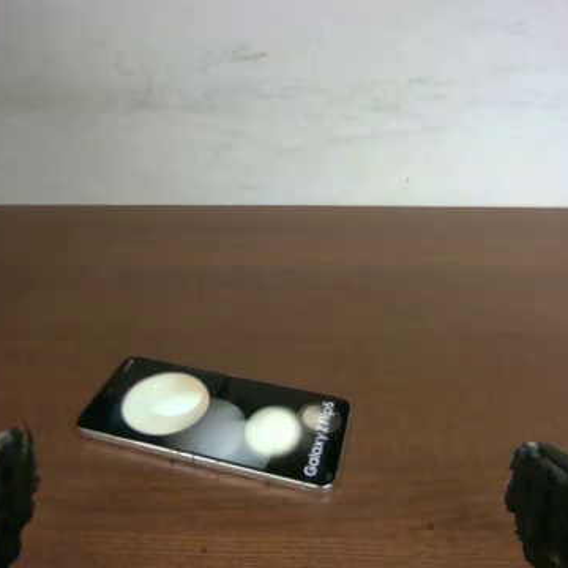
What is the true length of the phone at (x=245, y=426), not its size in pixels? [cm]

My estimate is 16.3 cm.

